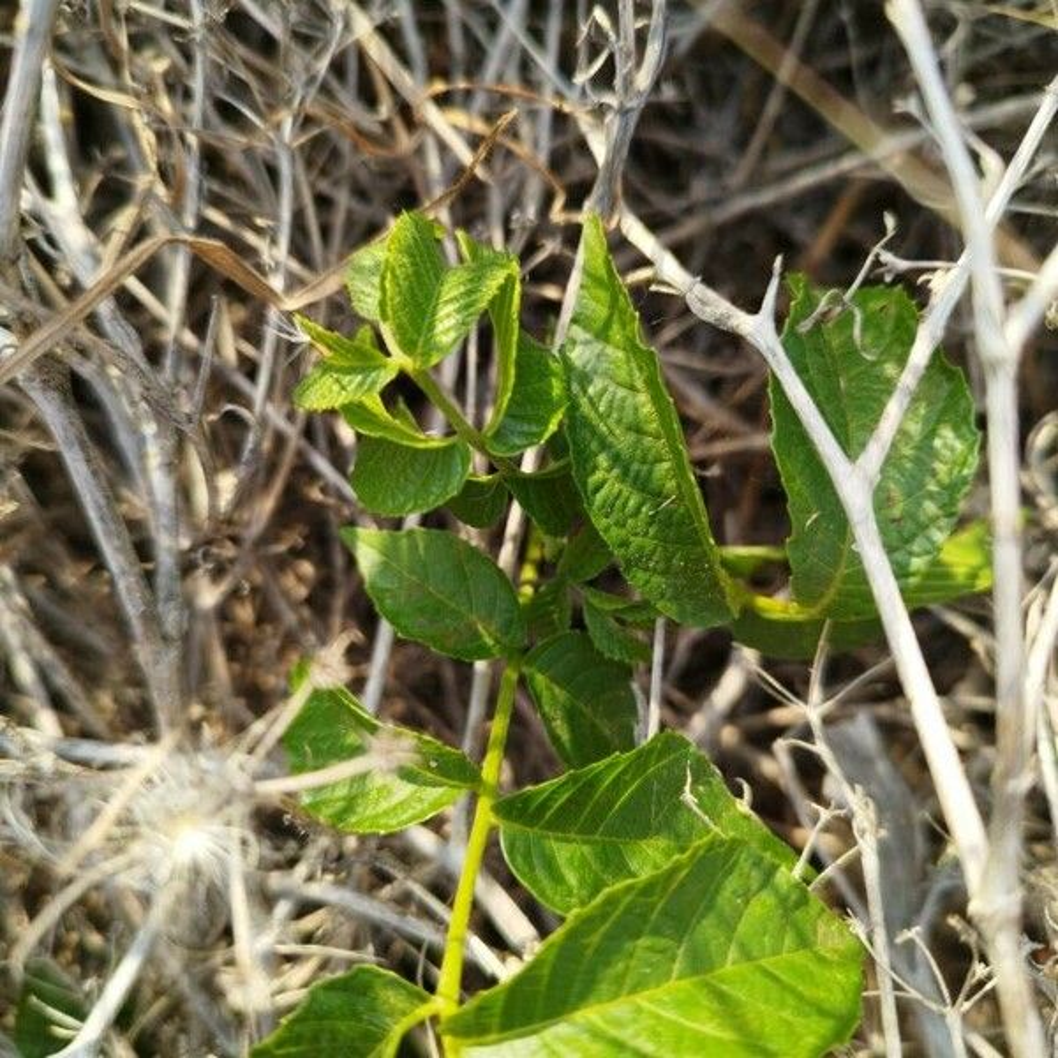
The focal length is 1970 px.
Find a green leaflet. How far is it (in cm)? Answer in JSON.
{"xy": [681, 972], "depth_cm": 32.3}
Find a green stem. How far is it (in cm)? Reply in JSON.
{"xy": [476, 849], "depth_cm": 35.4}
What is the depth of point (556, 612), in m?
0.387
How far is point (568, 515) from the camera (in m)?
0.380
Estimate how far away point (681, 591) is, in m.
0.374
